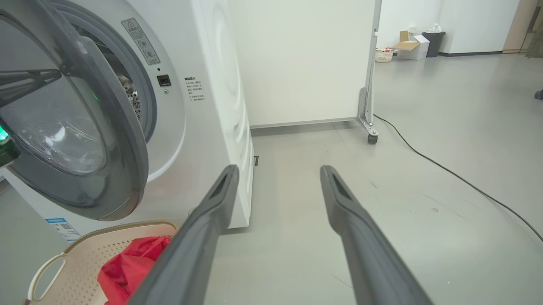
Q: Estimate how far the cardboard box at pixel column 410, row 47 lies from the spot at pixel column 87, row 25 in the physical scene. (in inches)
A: 127.1
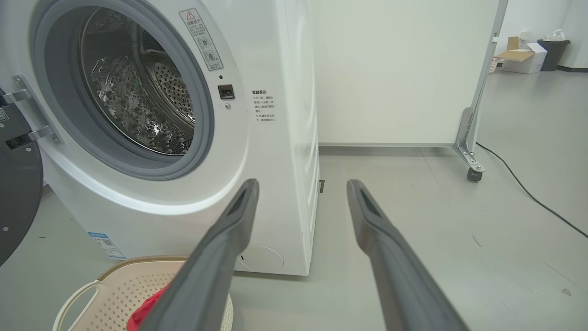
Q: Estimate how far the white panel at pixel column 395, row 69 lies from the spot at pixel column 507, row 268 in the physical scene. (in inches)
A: 27.9
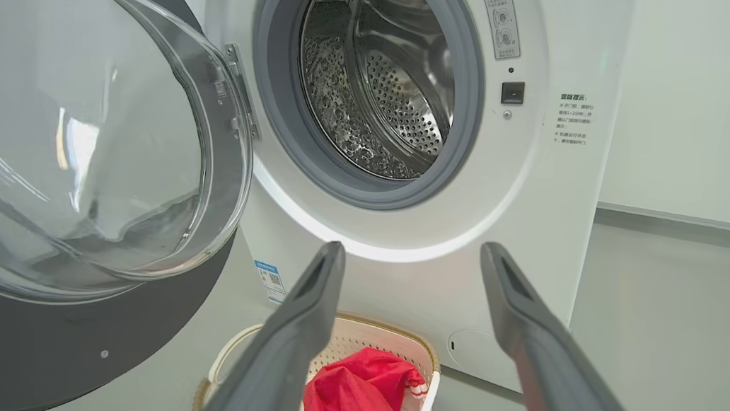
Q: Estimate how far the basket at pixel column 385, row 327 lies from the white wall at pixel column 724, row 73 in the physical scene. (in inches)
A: 34.3
